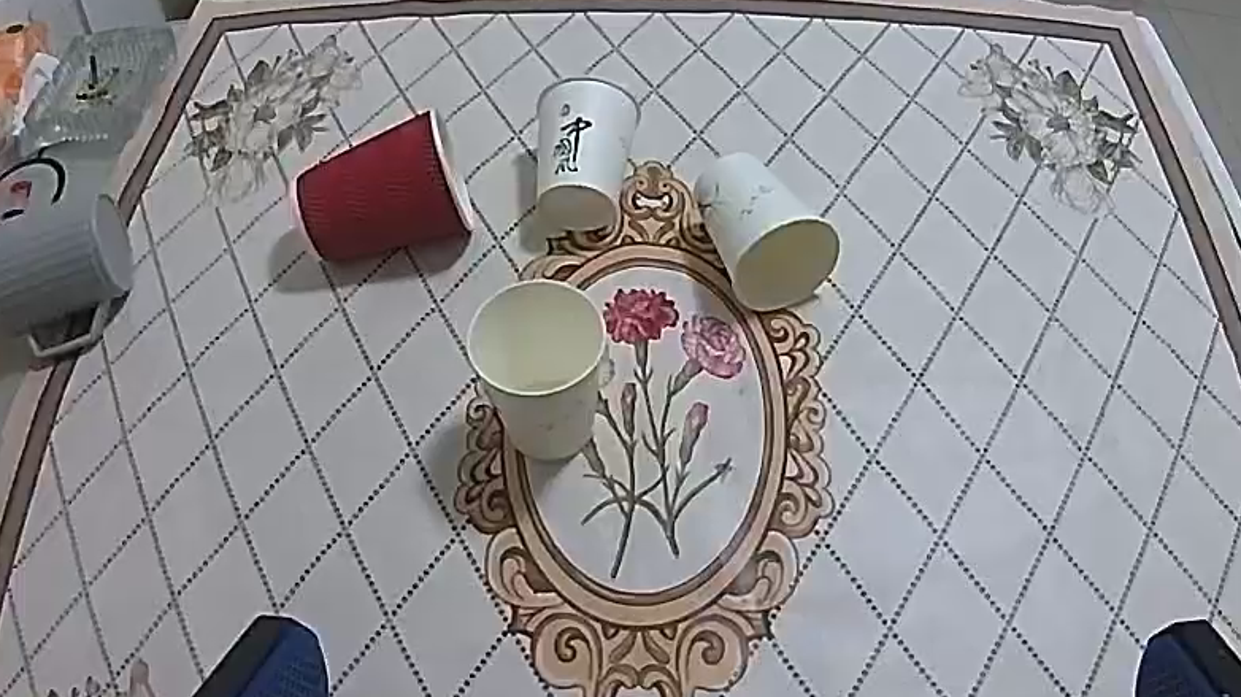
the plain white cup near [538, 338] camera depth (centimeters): 52
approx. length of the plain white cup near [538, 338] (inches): 4
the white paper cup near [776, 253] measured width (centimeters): 6
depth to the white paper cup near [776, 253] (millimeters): 590
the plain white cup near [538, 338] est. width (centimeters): 6
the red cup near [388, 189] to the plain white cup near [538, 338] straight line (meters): 0.16
